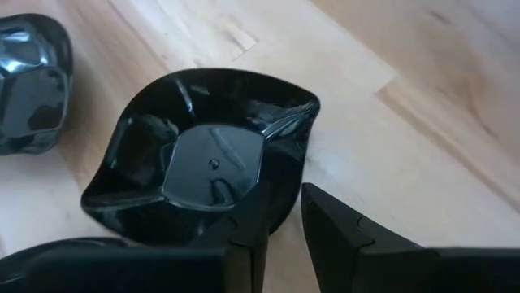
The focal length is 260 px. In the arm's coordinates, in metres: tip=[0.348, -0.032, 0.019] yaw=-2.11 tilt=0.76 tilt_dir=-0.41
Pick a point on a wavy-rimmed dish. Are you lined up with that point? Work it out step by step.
Wavy-rimmed dish: at (199, 159)
Where the gripper would land if it went straight down: (287, 197)
Error right in the picture ≈ -0.038 m
Error up in the picture ≈ 0.015 m
Picture right, in the arm's axes = (cos(yaw), sin(yaw)) = (cos(-2.11), sin(-2.11)) = (-0.513, -0.858)
Picture up, in the arm's axes = (-sin(yaw), cos(yaw)) = (0.858, -0.513)
Move = error right × picture right + error up × picture up = -0.038 × (-0.513, -0.858) + 0.015 × (0.858, -0.513) = (0.032, 0.025) m
Target = tip + move = (0.348, -0.032) + (0.032, 0.025) = (0.380, -0.007) m
Distance to move = √(0.032² + 0.025²) = 0.041 m
Lined up (within 0.02 m)? 0.041 ≥ 0.02, so no
